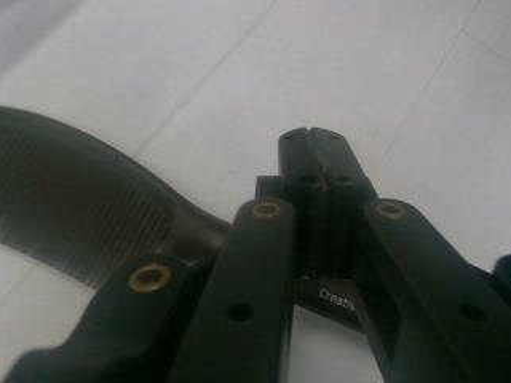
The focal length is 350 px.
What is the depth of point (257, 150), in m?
0.159
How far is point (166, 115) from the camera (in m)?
0.156
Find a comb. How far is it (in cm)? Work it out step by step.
Location: (67, 192)
Edge pixels: (47, 264), (102, 144)
Apparent size = sqrt((102 - 47)^2 + (264 - 144)^2) = 132 px
Real size: about 5.1 cm
Distance from the camera = focal length * real size / apparent size = 350 * 5.1 / 132 = 13.5 cm
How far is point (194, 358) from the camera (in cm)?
4.7
